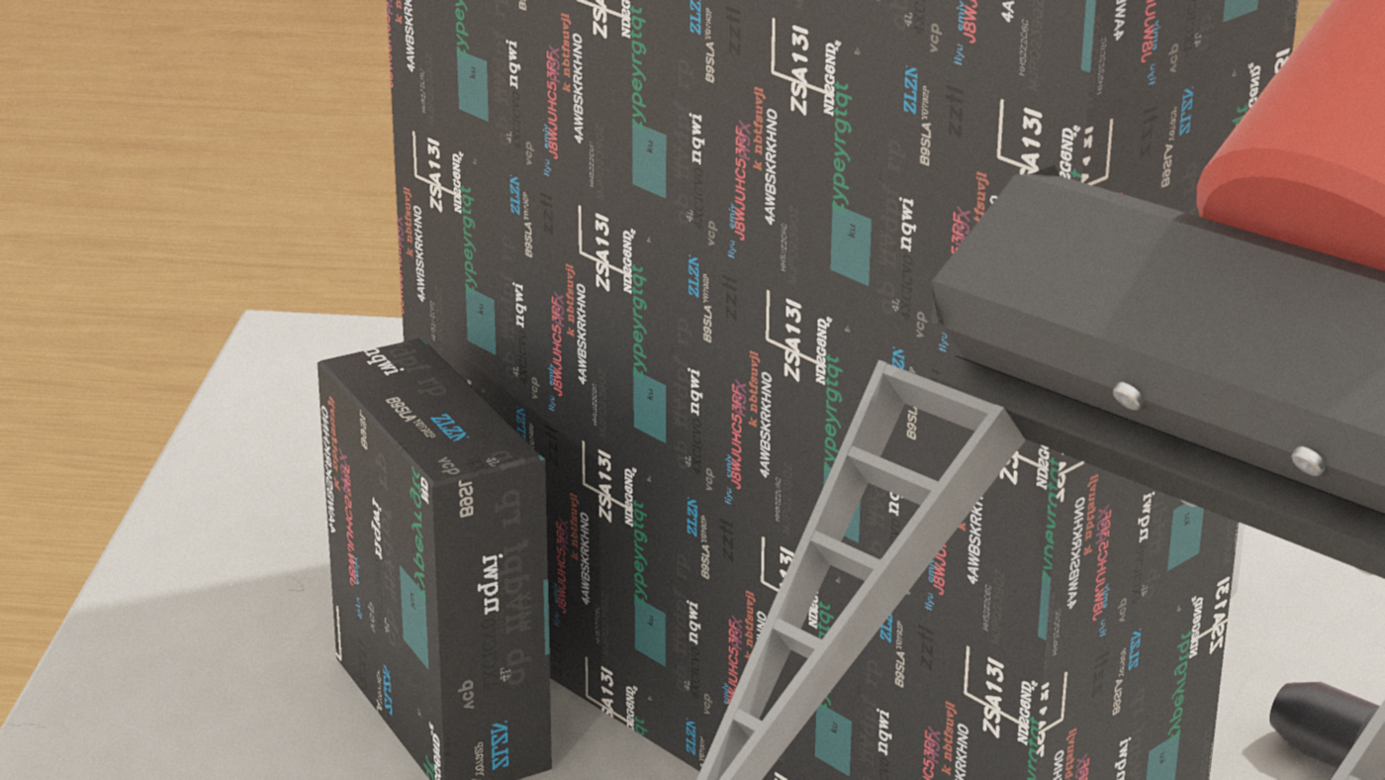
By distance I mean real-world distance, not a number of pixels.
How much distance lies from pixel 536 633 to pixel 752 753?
18.7 centimetres

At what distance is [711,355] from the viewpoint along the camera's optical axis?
0.567m

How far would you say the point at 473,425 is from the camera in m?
0.594

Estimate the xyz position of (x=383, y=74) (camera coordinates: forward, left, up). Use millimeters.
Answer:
(3151, 360, 367)

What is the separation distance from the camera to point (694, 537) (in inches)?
23.30

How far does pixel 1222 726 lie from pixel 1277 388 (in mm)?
260

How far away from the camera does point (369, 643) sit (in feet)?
2.078

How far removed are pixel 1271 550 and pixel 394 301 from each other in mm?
1956

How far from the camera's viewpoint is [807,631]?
1.880 feet

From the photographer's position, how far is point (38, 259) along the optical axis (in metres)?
2.691

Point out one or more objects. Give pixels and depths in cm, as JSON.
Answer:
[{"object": "box", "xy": [437, 562], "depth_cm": 58.0}]

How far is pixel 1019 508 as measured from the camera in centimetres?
51.3

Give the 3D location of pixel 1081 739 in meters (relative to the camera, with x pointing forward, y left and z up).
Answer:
(0.542, -0.078, -0.070)

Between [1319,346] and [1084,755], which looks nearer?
[1319,346]

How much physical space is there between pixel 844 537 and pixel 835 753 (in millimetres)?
54

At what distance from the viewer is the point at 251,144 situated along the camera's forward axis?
2.961 m

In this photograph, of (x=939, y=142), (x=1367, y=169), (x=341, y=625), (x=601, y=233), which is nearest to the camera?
(x=1367, y=169)

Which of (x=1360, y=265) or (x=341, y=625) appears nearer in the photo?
(x=1360, y=265)
